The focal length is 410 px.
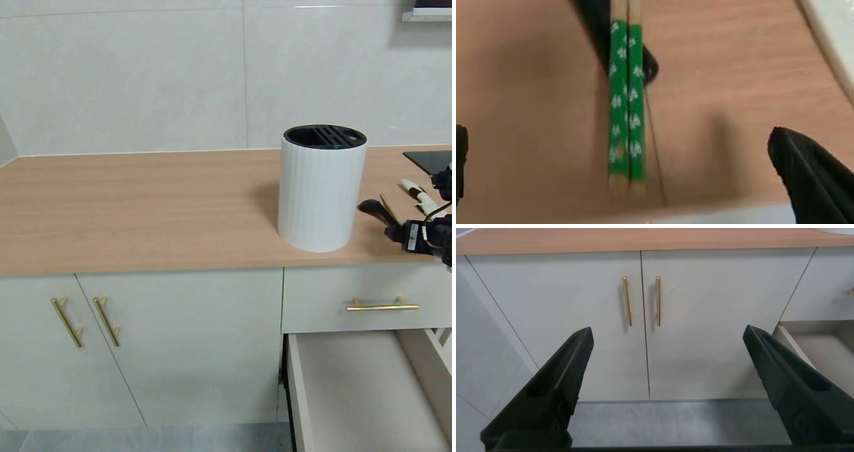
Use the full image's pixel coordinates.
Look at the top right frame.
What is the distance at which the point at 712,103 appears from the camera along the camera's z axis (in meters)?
0.20

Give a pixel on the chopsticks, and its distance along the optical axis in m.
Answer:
(624, 86), 0.176 m

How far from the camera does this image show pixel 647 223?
17.7cm

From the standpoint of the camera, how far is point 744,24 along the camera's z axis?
22.5 cm

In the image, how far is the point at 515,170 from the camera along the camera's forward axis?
0.18m

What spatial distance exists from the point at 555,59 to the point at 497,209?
80 millimetres

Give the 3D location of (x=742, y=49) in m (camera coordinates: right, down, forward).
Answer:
(0.043, -0.031, 0.217)

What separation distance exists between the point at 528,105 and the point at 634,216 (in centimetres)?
7.3

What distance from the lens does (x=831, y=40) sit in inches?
8.40

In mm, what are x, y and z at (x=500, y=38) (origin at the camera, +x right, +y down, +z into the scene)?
(-79, -38, 204)

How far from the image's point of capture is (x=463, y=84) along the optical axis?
19.0 centimetres

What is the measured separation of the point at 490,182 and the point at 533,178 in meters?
0.02

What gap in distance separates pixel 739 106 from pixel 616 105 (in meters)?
0.06

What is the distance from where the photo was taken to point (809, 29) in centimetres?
22.5

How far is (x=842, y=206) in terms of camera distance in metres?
0.10
